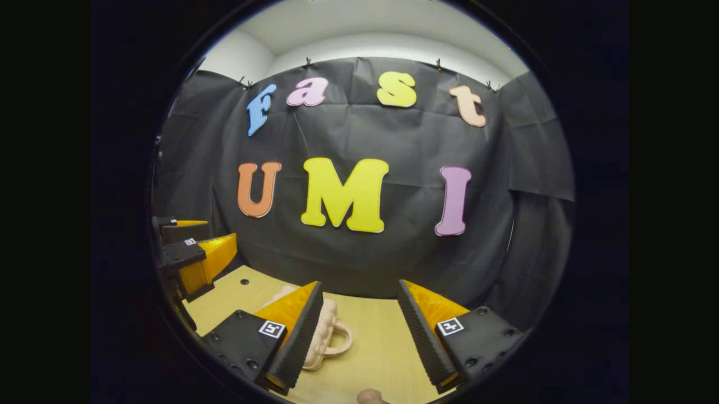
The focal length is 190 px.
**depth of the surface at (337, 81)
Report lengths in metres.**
Approx. 0.653 metres

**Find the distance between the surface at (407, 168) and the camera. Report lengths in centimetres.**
Approx. 68.1 centimetres

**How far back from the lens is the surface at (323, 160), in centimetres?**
Approx. 72.2 centimetres

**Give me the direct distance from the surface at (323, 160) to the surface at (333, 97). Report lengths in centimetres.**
Approx. 36.0 centimetres

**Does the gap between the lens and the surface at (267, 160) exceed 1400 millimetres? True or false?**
False

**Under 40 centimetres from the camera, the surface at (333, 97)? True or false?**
False

